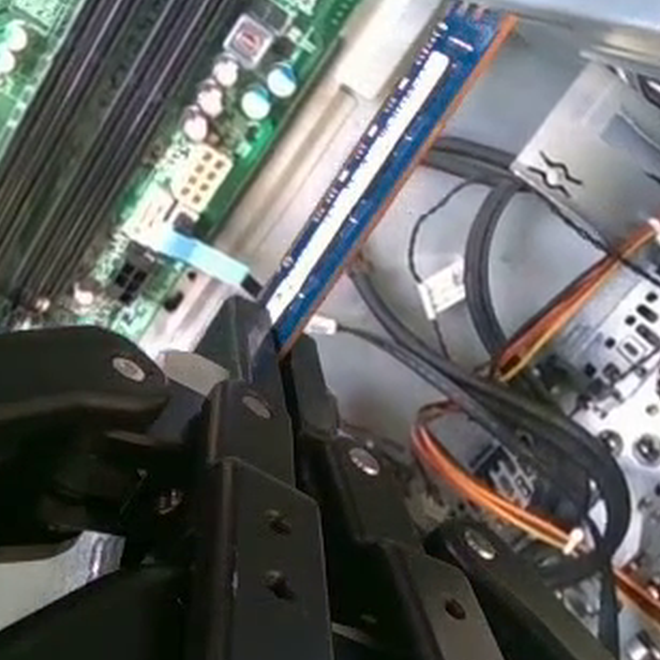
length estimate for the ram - 6.3 cm.
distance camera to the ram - 14.5 cm.
